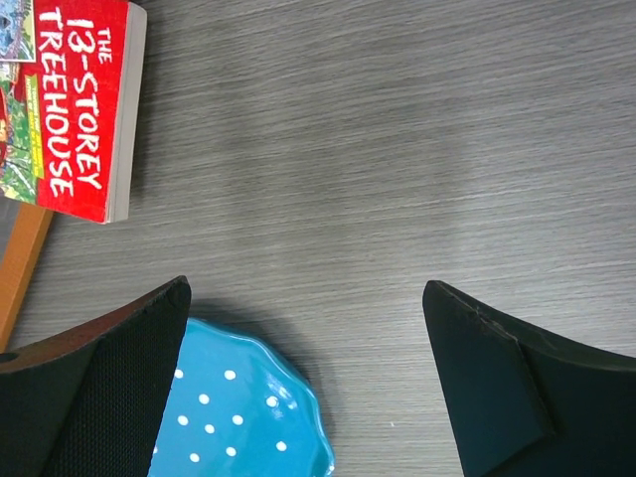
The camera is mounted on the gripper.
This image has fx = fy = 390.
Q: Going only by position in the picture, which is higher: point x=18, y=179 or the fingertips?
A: point x=18, y=179
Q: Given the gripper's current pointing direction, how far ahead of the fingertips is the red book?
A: 0.149 m
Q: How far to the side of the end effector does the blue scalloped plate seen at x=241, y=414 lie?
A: left 0.055 m
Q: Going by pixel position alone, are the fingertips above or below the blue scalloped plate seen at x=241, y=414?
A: above
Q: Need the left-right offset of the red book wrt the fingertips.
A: left 0.140 m
